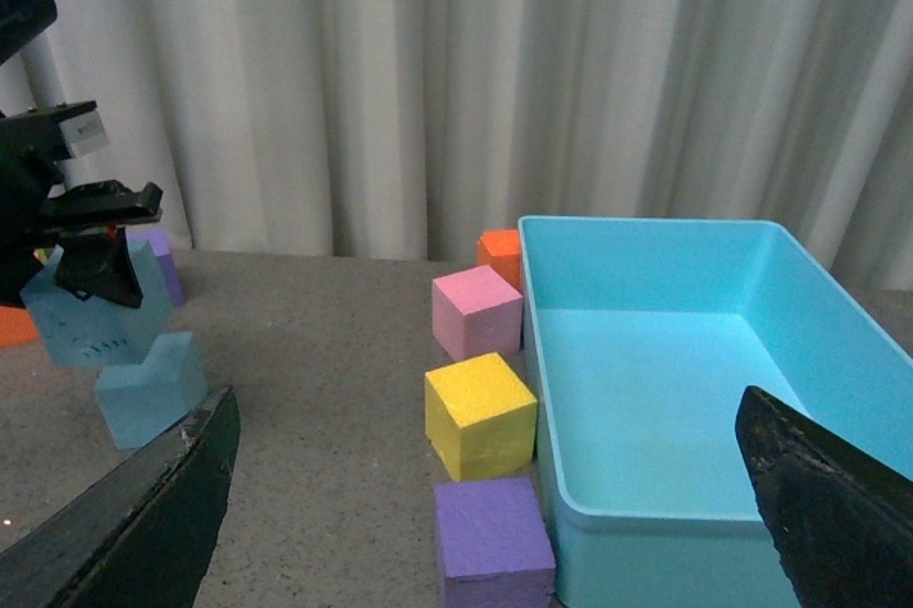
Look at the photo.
<question>Report the horizontal and vertical correction that brings the gripper in line with the purple cube at (494, 555).</question>
<answer>28 mm right, 221 mm down.</answer>
<question>What's the horizontal offset of the blue block at (145, 396) from the tool tip in this view?</question>
<answer>207 mm left.</answer>
<question>Depth reading at the purple cube at (494, 555)?</question>
<answer>About 317 mm.</answer>
<question>In the direction the fingers point, how far is the blue block at (145, 396) ahead of the jaws?</question>
<answer>About 247 mm.</answer>
